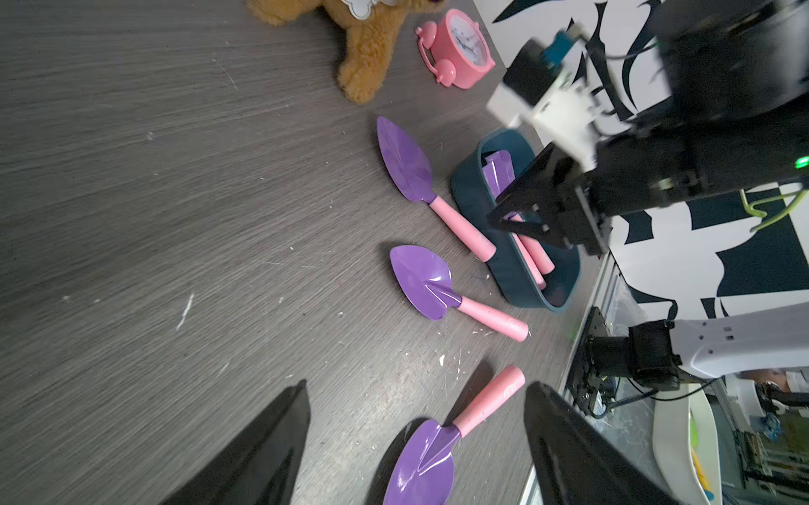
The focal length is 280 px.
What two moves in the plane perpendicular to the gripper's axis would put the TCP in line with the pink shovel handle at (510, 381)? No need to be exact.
0.11 m to the right, then 0.19 m down
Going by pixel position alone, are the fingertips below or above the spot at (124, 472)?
above
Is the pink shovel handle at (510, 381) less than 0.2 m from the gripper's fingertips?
no
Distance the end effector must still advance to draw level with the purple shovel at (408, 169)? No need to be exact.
0.29 m
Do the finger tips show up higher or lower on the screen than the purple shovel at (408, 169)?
lower
